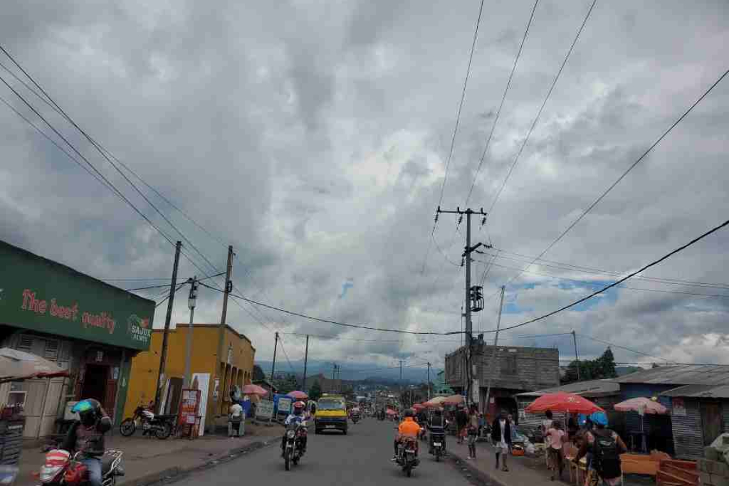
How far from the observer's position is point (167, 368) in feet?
117

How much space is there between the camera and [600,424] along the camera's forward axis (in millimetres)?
8617

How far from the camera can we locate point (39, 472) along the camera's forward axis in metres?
6.82

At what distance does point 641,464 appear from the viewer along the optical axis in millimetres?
15055

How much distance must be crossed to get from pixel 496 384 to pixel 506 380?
1065mm

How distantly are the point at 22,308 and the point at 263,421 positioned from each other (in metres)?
22.7

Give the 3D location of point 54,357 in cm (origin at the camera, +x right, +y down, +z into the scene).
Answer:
(-1039, 382, 1766)

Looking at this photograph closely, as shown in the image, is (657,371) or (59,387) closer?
(59,387)

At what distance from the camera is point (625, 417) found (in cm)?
2347

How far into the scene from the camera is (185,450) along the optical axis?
56.1 feet

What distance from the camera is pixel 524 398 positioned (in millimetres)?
33562

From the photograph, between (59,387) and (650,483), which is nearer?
(650,483)

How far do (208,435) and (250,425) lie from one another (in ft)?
30.5

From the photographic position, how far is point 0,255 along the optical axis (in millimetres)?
14273

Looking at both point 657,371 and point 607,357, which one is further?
point 607,357

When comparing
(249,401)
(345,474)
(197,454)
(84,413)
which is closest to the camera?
(84,413)

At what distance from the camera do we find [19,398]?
16094 millimetres

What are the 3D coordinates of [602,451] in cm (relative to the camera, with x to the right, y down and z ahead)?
(370, 325, 821)

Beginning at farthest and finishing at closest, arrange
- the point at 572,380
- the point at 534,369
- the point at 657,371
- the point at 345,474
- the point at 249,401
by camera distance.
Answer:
1. the point at 572,380
2. the point at 534,369
3. the point at 249,401
4. the point at 657,371
5. the point at 345,474

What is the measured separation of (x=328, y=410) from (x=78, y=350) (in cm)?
1448

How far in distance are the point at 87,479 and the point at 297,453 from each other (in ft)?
27.1

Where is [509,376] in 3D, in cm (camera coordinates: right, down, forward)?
(1317, 1218, 4797)

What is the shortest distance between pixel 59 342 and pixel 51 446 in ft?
34.2
